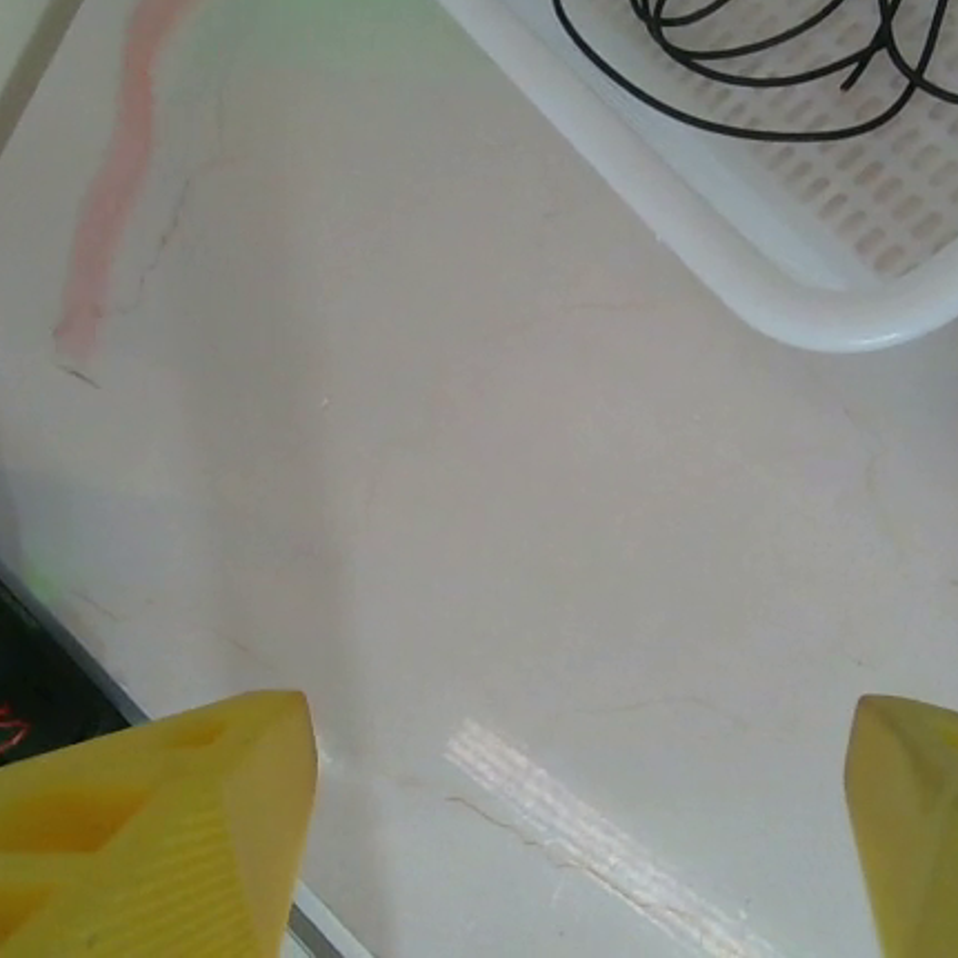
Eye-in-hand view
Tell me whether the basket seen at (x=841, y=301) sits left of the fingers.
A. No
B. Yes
A. No

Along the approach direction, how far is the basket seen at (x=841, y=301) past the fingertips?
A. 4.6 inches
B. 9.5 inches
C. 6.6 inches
A. 4.6 inches

